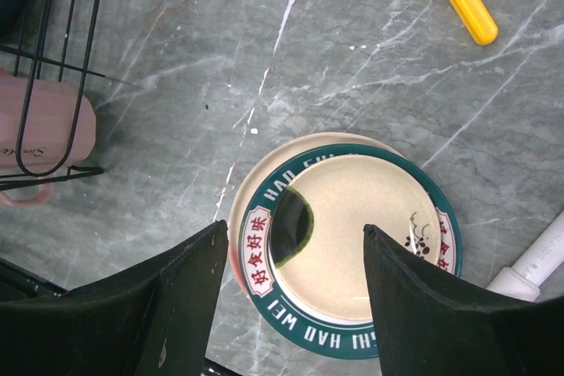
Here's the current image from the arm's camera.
Operator: Estimate the distance between the camera and the plate at <340, 337>. I need it in centimetres. Leave out the unit.
Robot: 32.4
Operator: which way to nudge the arm for the plate at <340, 337>, left or right
Robot: right
